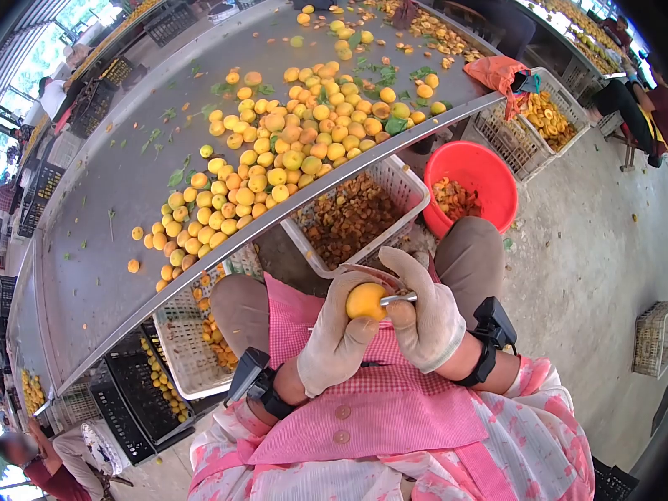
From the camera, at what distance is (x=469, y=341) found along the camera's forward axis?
244 mm

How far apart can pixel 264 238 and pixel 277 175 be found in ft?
1.754

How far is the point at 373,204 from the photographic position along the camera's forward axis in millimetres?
873

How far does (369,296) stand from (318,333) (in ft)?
0.200

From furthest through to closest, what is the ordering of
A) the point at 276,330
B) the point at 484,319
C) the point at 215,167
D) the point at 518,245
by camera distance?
the point at 518,245 → the point at 215,167 → the point at 276,330 → the point at 484,319

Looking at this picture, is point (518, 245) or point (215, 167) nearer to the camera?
point (215, 167)

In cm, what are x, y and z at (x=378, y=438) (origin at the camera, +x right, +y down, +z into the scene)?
(4.5, 17.5, 19.3)

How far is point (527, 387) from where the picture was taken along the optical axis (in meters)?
0.225

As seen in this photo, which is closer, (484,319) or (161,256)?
(484,319)

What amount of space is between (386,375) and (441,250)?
1.070ft

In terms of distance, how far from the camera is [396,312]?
0.680 feet

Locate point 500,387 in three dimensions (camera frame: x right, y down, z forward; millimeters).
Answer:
(205, 161, 229)

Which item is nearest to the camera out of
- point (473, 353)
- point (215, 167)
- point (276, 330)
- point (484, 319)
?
point (473, 353)

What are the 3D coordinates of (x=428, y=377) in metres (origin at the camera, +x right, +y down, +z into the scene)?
(0.117, 0.152, 0.269)

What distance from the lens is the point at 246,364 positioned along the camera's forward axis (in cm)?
25.8

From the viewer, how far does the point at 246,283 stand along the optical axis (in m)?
0.523

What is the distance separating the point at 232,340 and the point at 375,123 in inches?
21.28

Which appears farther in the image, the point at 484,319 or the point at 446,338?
the point at 484,319

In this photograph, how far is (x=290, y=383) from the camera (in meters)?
0.252

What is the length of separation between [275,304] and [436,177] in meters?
0.689

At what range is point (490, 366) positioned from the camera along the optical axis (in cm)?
22.8

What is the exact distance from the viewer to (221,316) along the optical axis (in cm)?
46.1

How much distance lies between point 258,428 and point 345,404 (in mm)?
120
